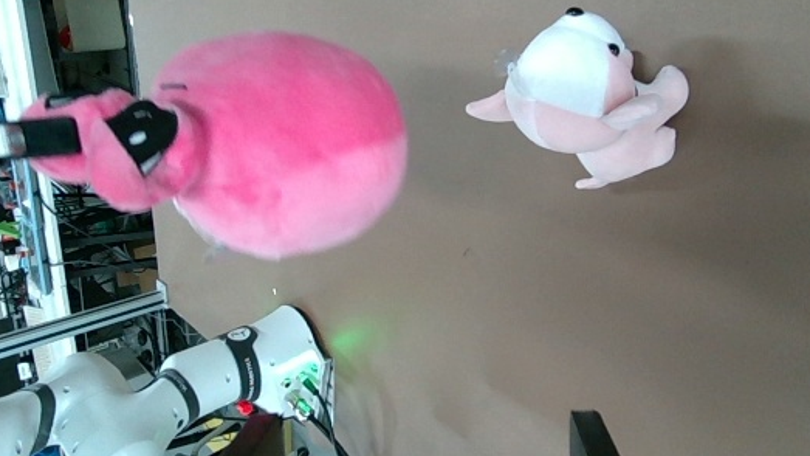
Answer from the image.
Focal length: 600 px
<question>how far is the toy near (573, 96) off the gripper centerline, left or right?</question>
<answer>Right by 9.7 centimeters.</answer>
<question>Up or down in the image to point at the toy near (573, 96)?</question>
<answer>Up.</answer>
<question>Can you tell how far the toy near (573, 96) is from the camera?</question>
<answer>45.9 centimeters.</answer>
